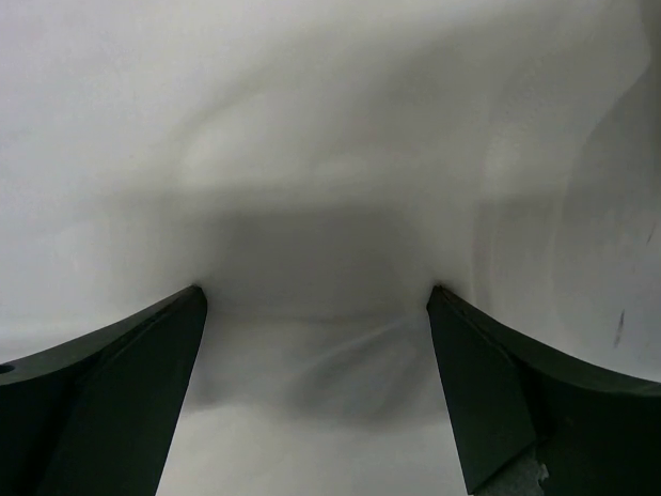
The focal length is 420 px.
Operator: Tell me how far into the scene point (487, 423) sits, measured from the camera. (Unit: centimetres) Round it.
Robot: ~10 centimetres
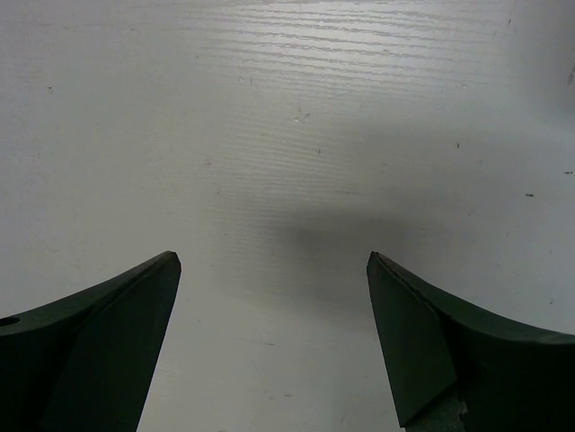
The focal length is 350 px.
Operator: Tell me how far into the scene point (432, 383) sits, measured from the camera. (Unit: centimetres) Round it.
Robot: ~9 centimetres
